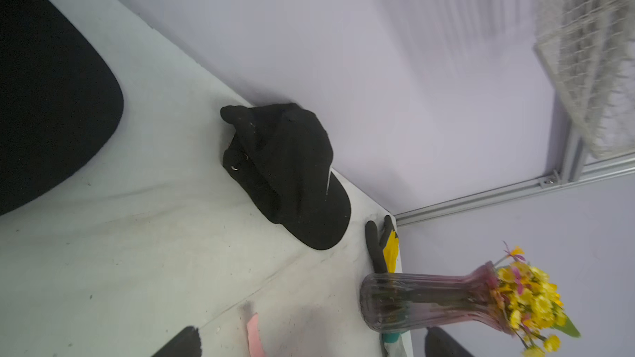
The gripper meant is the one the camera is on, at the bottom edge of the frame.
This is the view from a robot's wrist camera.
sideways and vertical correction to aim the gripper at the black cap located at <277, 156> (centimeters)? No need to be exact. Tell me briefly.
4 cm left and 2 cm up should do it.
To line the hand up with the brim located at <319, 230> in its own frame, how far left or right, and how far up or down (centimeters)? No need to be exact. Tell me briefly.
The gripper should go 1 cm right and 11 cm down.
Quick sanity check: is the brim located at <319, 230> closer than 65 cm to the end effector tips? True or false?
true
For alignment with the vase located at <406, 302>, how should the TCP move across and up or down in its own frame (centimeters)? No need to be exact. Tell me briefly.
Move 15 cm right and 23 cm down.
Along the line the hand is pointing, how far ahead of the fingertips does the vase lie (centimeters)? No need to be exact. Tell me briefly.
Approx. 23 cm.
